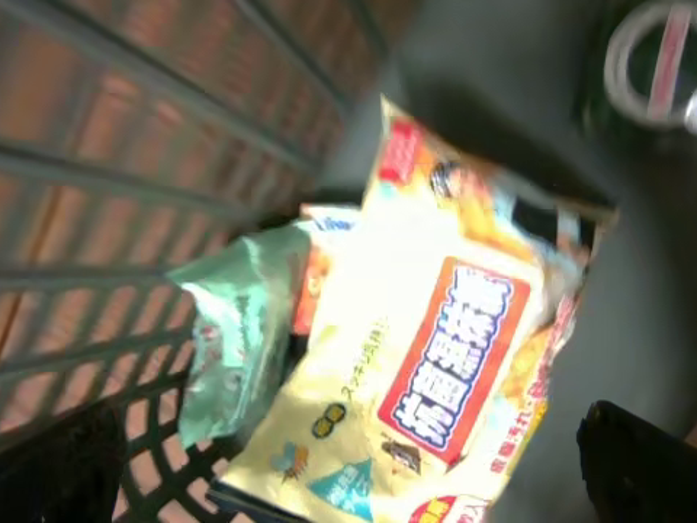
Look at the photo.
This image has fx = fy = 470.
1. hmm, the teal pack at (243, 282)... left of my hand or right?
left
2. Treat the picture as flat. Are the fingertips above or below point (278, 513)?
above
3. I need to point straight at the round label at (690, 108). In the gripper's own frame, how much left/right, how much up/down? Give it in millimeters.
156 mm right, then 42 mm up
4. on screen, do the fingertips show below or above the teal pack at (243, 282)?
below
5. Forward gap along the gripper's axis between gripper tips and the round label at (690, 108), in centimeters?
15.1 cm
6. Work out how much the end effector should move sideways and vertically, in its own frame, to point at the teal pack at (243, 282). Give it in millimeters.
47 mm left, then 30 mm down
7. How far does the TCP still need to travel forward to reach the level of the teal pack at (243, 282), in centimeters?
11.7 cm
